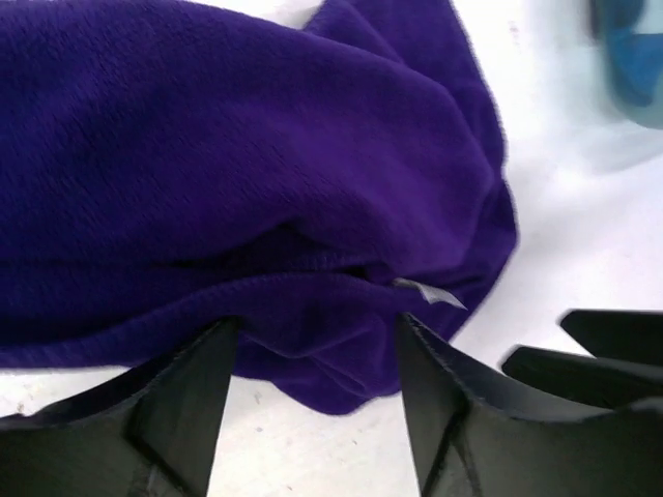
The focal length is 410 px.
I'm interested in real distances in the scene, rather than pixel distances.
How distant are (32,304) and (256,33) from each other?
9.1 centimetres

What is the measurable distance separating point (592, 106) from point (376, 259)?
0.240 metres

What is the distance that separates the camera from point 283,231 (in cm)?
12.9

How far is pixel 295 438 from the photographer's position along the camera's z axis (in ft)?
0.748

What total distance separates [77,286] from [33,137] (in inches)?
1.47

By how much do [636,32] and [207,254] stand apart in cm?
29.1

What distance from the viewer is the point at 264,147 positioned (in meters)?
0.110

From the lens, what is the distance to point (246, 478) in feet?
0.718

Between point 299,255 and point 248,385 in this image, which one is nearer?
point 299,255

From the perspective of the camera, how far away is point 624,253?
13.42 inches

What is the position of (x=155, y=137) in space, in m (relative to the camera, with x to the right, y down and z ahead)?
(-0.046, -0.029, 0.101)

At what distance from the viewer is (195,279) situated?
0.119 metres

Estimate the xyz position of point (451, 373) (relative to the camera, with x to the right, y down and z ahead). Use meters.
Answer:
(0.025, 0.027, 0.090)

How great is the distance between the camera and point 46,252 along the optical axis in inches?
3.84

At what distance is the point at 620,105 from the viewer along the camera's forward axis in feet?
0.912

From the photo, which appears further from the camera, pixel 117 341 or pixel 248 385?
pixel 248 385

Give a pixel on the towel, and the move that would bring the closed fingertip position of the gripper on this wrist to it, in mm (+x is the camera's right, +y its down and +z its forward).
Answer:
(259, 154), offset (-13, -51, -39)

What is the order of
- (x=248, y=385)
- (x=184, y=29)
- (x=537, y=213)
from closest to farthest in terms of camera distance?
(x=184, y=29) → (x=248, y=385) → (x=537, y=213)
